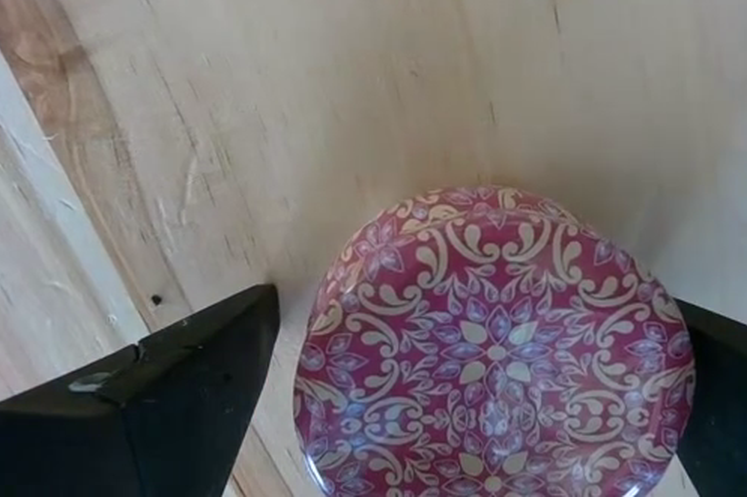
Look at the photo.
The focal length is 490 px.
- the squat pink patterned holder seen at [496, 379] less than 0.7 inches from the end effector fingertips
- no
